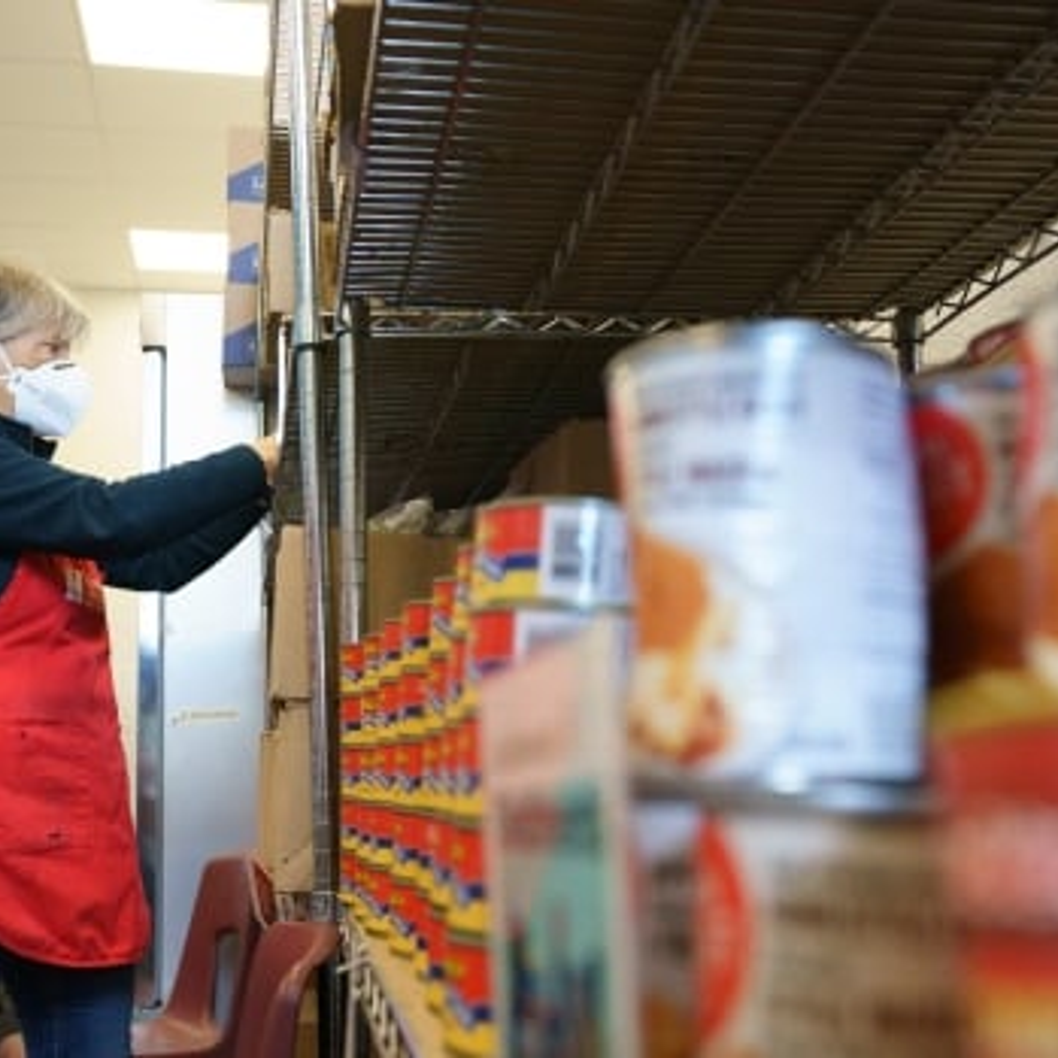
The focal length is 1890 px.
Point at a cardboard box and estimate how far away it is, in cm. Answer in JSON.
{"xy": [286, 798], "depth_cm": 288.7}
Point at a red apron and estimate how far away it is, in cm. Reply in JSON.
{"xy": [40, 771], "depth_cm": 240.2}
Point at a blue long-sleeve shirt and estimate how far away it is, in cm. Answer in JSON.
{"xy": [7, 513], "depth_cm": 238.7}
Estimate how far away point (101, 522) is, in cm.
238.6
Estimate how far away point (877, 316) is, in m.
2.515
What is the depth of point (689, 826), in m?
1.155
